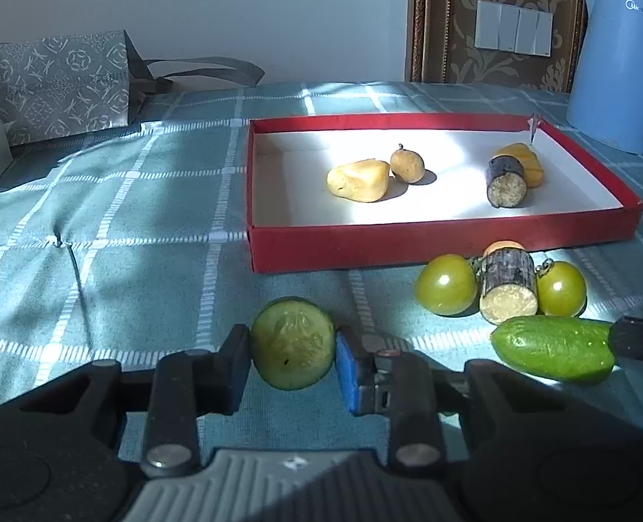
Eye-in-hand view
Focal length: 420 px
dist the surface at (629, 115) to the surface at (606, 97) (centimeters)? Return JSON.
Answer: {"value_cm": 4.0}
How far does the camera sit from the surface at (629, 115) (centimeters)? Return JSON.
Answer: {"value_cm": 43.3}
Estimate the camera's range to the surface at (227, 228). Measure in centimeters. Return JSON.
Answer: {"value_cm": 29.7}
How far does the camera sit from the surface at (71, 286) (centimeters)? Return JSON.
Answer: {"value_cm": 24.2}
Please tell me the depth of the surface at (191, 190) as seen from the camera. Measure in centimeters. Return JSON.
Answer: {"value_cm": 34.3}
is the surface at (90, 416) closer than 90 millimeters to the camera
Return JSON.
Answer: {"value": true}
